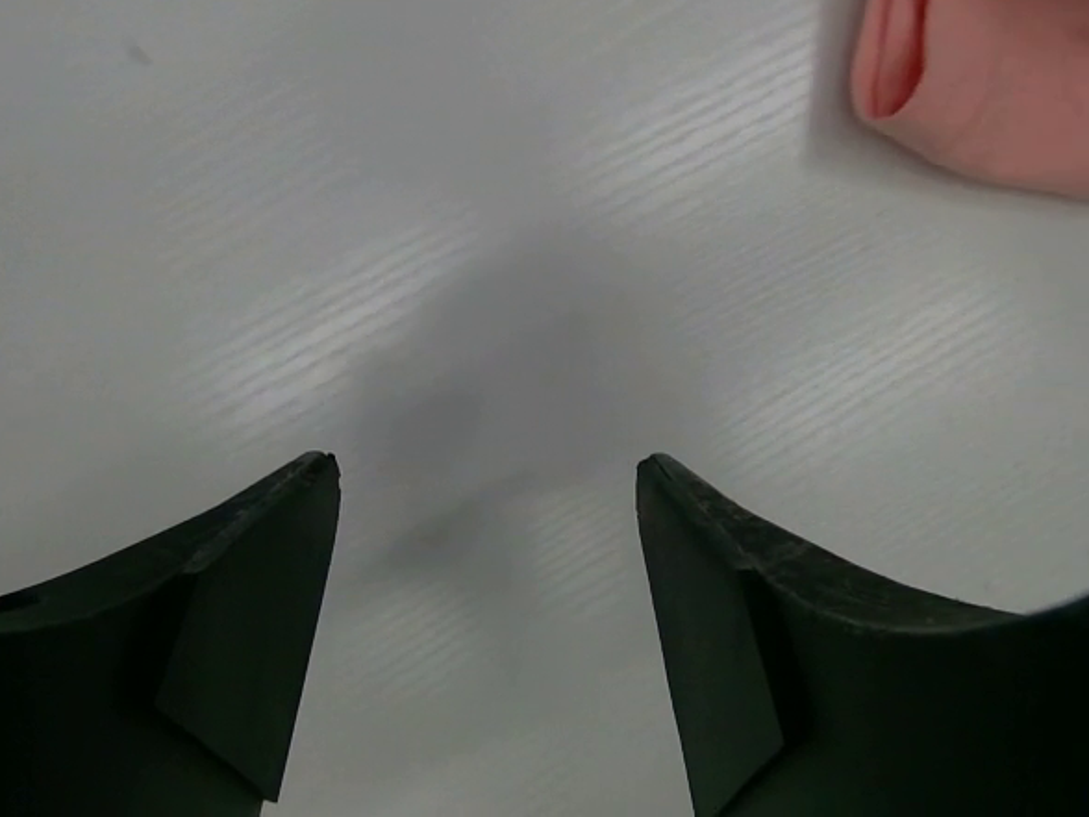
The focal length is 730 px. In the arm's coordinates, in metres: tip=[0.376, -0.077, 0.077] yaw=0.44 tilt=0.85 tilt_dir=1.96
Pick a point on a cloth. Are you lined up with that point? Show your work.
Cloth: pixel (976, 71)
Spot straight below the gripper: (481, 428)
Offset right in the picture ≈ 0.137 m
Offset up in the picture ≈ 0.099 m
Picture right, in the arm's axes = (cos(yaw), sin(yaw)) = (cos(0.44), sin(0.44)) = (0.905, 0.426)
Picture up, in the arm's axes = (-sin(yaw), cos(yaw)) = (-0.426, 0.905)
Move = offset right × picture right + offset up × picture up = 0.137 × (0.905, 0.426) + 0.099 × (-0.426, 0.905) = (0.082, 0.148) m
Goal = tip + move = (0.376, -0.077) + (0.082, 0.148) = (0.458, 0.071) m
Length of the move = √(0.082² + 0.148²) = 0.169 m
Lined up (within 0.02 m)? 0.169 ≥ 0.02, so no
